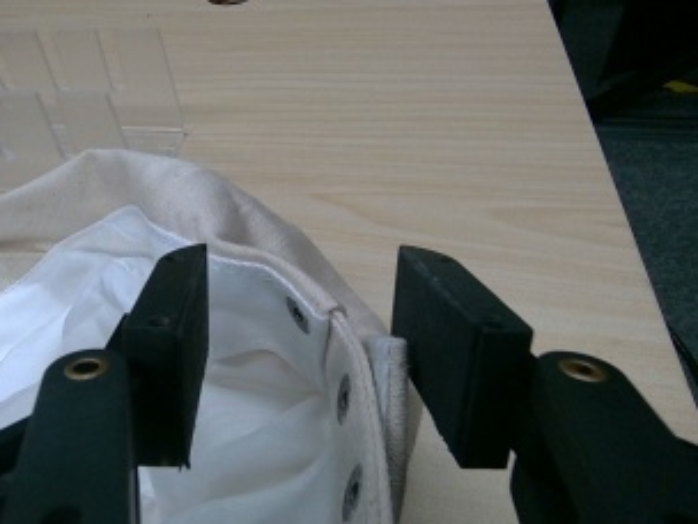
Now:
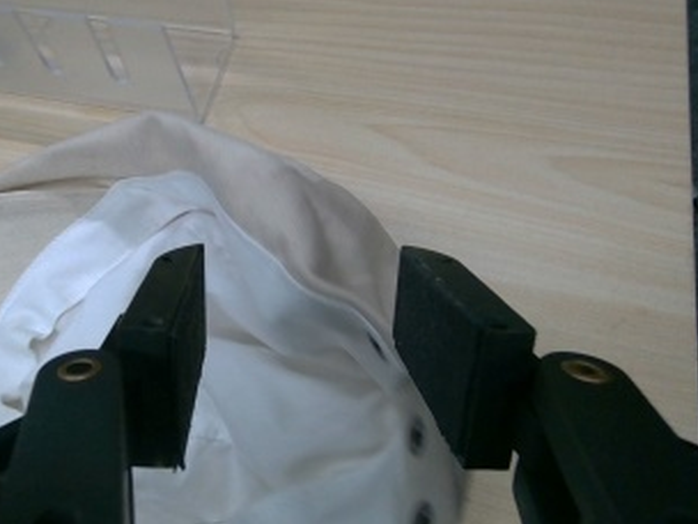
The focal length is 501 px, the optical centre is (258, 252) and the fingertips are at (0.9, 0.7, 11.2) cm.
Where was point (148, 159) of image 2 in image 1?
[87, 205]
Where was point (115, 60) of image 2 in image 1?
[61, 128]
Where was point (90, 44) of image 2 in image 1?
[39, 119]
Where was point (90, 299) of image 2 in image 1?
[3, 372]
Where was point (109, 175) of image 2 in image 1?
[46, 236]
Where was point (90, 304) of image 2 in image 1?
[2, 377]
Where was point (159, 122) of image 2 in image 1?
[98, 158]
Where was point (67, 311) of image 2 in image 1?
out of view
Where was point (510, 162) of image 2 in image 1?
[452, 216]
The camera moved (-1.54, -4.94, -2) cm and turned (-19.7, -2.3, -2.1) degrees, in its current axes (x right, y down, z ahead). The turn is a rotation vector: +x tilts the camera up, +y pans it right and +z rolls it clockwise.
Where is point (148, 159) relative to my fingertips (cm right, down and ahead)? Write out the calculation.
In image 1: (87, 205)
Lens distortion: small
Without the rotation = (87, 205) rotated by (19.7, 2.3, 2.1) degrees = (99, 13)
Parallax in y = 13 - 159 = -146 px
Pixels from centre = 13 - 252 = -239 px
Depth = (focal length * move down - pixels from centre * move ahead) / parallax = (501 * (-4.94) - (-239) * (-2)) / (-146) = (-2474.94 - 478) / (-146) = -2952.94 / (-146) = 20.2 cm
Right of the camera = (x - centre x) * depth / focal length = (148 - 258) * 20.2 / 501 = -4.4 cm
Down from the camera = (y - centre y) * depth / focal length = (159 - 252) * 20.2 / 501 = -3.7 cm
Offset = (right, down, depth) - fingertips = (-4.4, -3.7, 20.2) - (0.9, 0.7, 11.2) = (-5.3, -4.4, 9.0) cm
Would closing now pinch that exact spot? no
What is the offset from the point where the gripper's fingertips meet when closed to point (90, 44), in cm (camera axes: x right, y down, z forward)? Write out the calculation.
In image 1: (39, 119)
Lens distortion: small
Without the rotation = (39, 119) rotated by (19.7, 2.3, 2.1) degrees = (36, -98)
Parallax in y = -98 - 44 = -142 px
Pixels from centre = -98 - 252 = -350 px
Depth = (focal length * move down - pixels from centre * move ahead) / parallax = (501 * (-4.94) - (-350) * (-2)) / (-142) = (-2474.94 - 700) / (-142) = -3174.94 / (-142) = 22.4 cm
Right of the camera = (x - centre x) * depth / focal length = (90 - 258) * 22.4 / 501 = -7.5 cm
Down from the camera = (y - centre y) * depth / focal length = (44 - 252) * 22.4 / 501 = -9.3 cm
Offset = (right, down, depth) - fingertips = (-7.5, -9.3, 22.4) - (0.9, 0.7, 11.2) = (-8.4, -10.0, 11.2) cm
Would closing now pinch that exact spot? no
